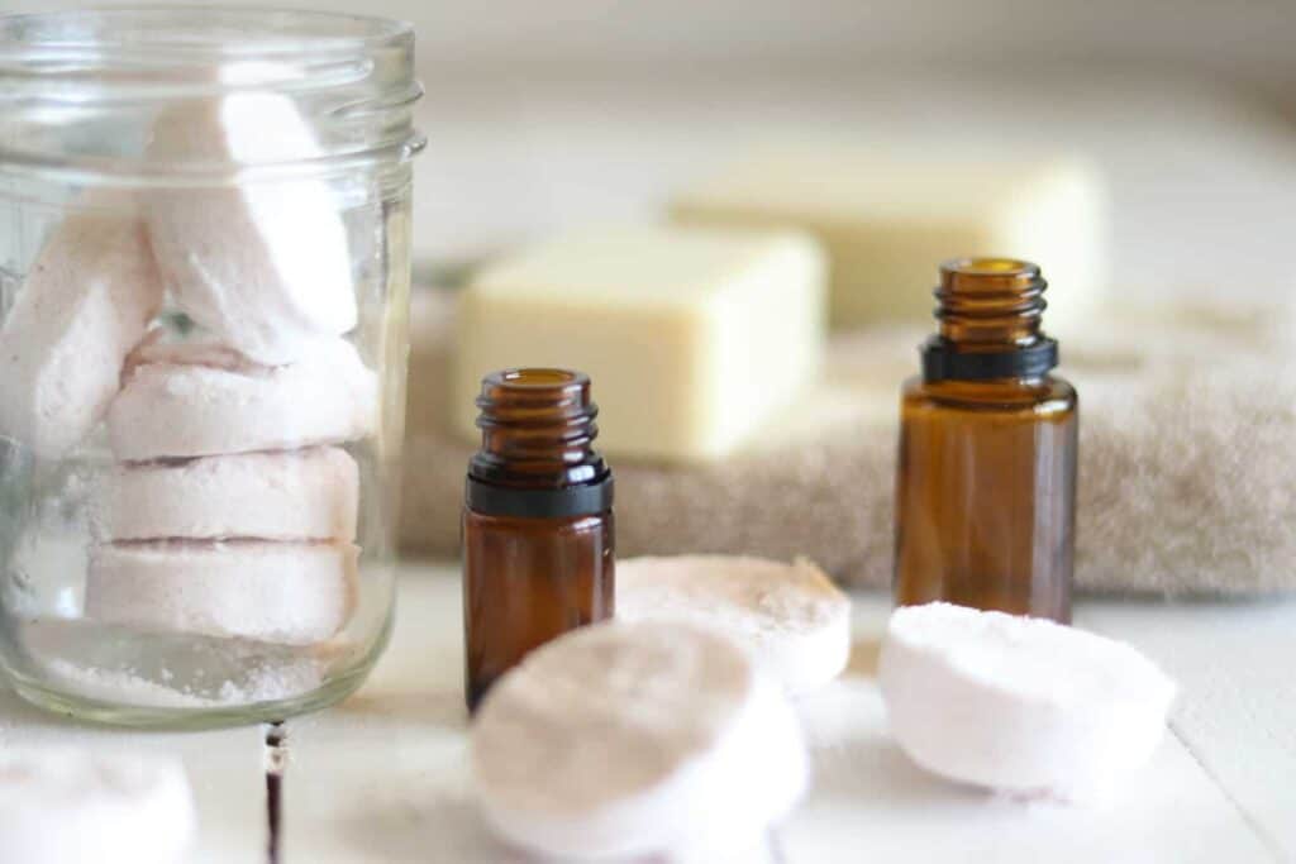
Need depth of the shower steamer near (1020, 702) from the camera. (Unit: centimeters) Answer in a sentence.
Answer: The shower steamer near (1020, 702) sits about 39.9 centimeters away.
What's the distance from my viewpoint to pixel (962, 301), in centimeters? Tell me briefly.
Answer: Maybe 45.5 centimeters.
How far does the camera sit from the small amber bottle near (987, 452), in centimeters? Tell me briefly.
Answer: 45.9 centimeters, roughly.
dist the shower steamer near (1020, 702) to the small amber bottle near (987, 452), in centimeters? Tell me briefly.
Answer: Straight line: 7.0 centimeters.
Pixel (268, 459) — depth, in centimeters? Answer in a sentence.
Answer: It's roughly 42.3 centimeters from the lens.
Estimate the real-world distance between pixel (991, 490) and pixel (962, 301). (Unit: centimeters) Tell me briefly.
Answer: Best guess: 3.1 centimeters.
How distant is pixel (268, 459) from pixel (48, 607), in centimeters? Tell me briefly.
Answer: About 4.3 centimeters.
